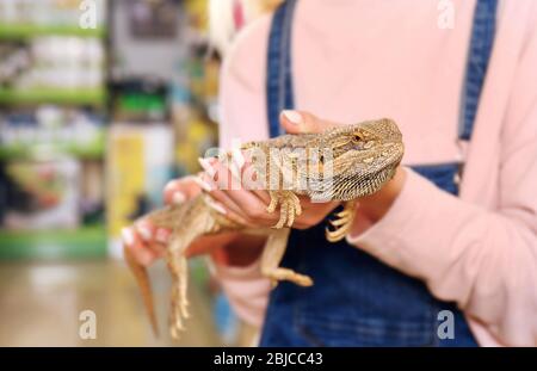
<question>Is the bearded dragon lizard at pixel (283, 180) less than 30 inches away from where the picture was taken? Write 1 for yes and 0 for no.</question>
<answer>0</answer>
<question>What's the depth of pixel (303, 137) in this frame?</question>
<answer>I'd estimate 41.9 inches.</answer>
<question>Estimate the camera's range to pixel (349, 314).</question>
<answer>51.8 inches or so.</answer>
